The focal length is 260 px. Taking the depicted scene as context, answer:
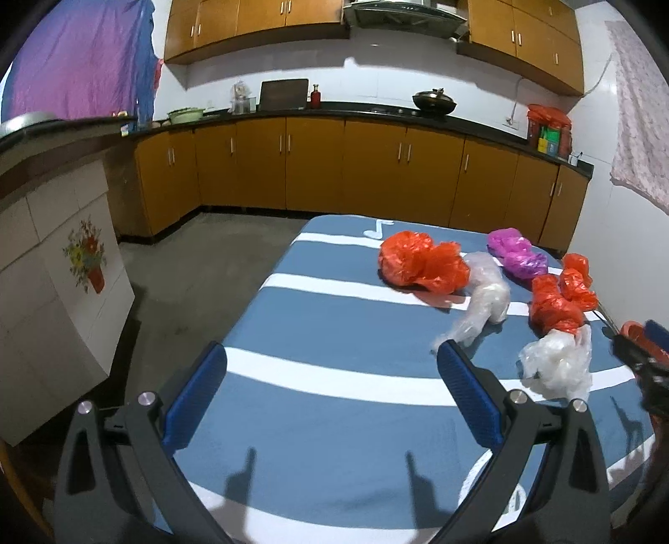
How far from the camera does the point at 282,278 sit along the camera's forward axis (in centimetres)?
31.9

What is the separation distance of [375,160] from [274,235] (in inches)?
30.76

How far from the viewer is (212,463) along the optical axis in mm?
125

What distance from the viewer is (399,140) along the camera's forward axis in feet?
4.470

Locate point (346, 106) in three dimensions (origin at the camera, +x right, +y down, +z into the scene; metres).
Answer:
(0.100, -1.326, 1.731)

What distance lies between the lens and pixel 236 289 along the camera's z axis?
3.622 feet

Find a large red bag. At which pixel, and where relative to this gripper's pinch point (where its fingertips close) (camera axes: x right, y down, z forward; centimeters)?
[422,263], offset (10.1, -4.7, 15.0)

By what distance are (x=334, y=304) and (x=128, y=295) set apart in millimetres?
871

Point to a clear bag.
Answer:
(485, 301)

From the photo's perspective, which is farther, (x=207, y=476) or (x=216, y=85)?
(x=216, y=85)

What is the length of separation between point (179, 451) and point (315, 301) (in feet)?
0.682

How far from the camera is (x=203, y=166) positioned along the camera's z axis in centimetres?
163.1

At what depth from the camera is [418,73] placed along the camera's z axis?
4.859 feet

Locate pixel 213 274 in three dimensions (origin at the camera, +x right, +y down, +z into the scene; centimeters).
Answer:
(-60.8, 0.4, 119.5)

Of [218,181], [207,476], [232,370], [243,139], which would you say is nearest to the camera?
[207,476]

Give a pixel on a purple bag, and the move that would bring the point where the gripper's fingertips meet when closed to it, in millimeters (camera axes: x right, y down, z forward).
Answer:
(516, 253), offset (288, -67, 200)

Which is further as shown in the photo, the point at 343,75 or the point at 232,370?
the point at 343,75

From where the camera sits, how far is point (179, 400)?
62 mm

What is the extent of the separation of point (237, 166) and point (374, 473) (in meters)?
1.861

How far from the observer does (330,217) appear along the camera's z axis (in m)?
0.504
